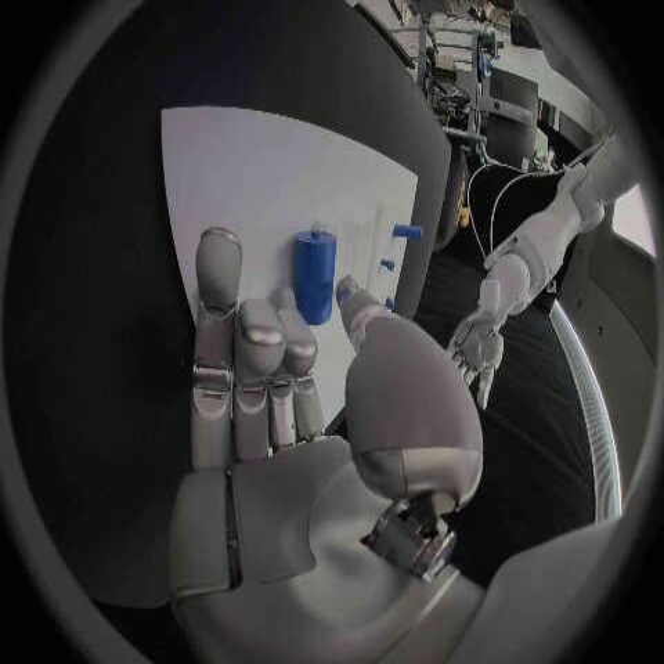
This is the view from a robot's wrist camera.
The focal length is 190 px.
**Question:** Am I right that the spot at pixel x=411, y=141 is closer to the camera than the board @ x=264, y=166, or not?
**Answer:** no

**Question:** Tell me whether the spot at pixel x=370, y=177 is closer to the camera than the blue cylinder @ x=314, y=274.
**Answer:** no

**Question:** In this photo, does the spot at pixel x=264, y=198 lie less than 20 cm from the point the shot was taken from?
**Answer:** yes

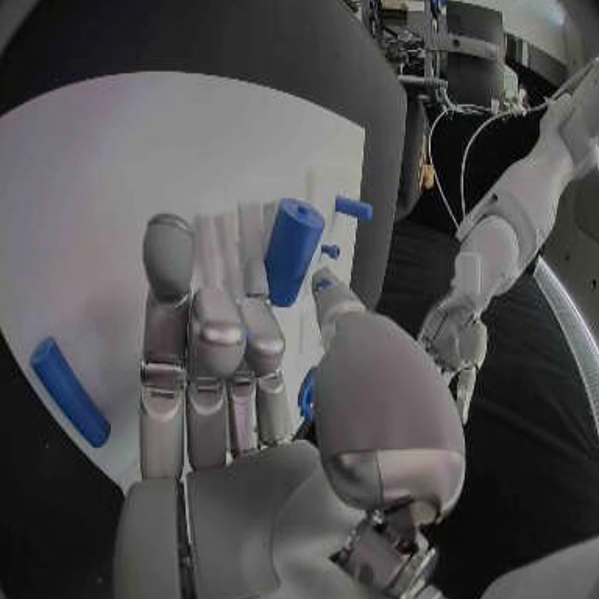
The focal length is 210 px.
**Question:** Am I right that the blue peg @ x=292, y=250 is closer to the camera than the spot at pixel x=404, y=289, or not?
**Answer:** yes

**Question:** Tell me whether the spot at pixel x=345, y=183 is closer to the camera than the spot at pixel x=178, y=133.
**Answer:** no

**Question:** In this photo, does the spot at pixel x=208, y=198 lie less than 17 cm from the point the shot was taken from?
**Answer:** yes

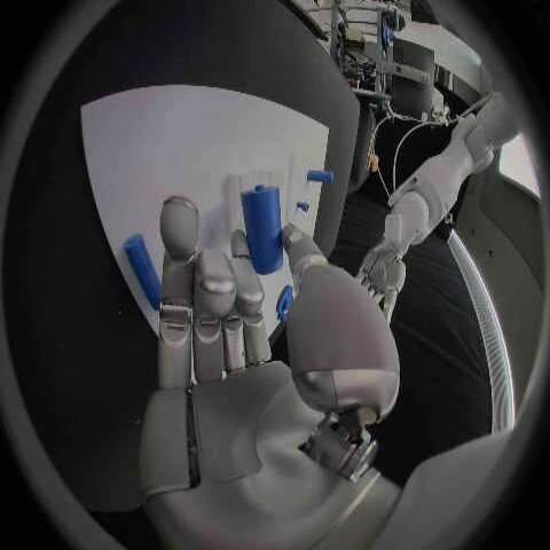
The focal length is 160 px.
**Question:** Am I right that the spot at pixel x=340, y=260 is closer to the camera than the cylinder @ x=261, y=226, or not?
**Answer:** no

**Question:** Tell me whether the spot at pixel x=217, y=149 is closer to the camera than the board @ x=172, y=150.
**Answer:** no

**Question:** In this photo, does the spot at pixel x=156, y=201 lie less than 5.1 cm from the point the shot was taken from?
**Answer:** no

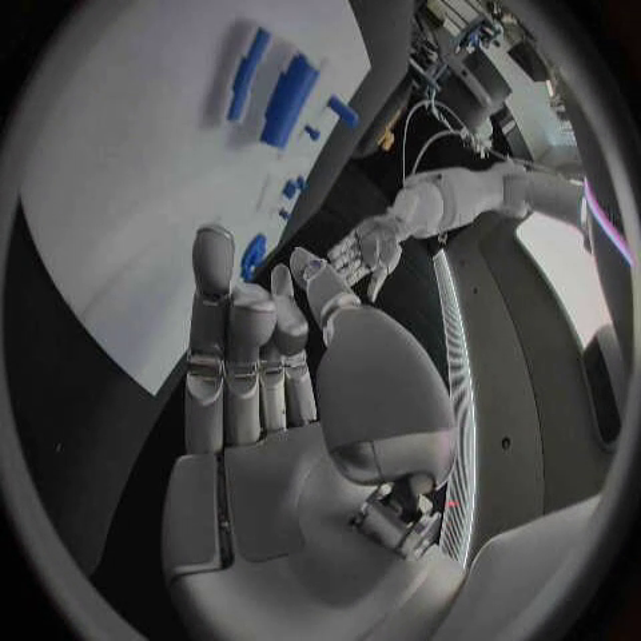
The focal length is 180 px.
**Question:** Am I right that the spot at pixel x=258, y=124 is closer to the camera than the spot at pixel x=184, y=287, or not?
**Answer:** yes

**Question:** Tell me whether the spot at pixel x=184, y=231 is closer to the camera than the spot at pixel x=393, y=286.
**Answer:** yes

**Question:** In this photo, does the spot at pixel x=249, y=223 lie less than 10 cm from the point the shot was taken from?
**Answer:** no

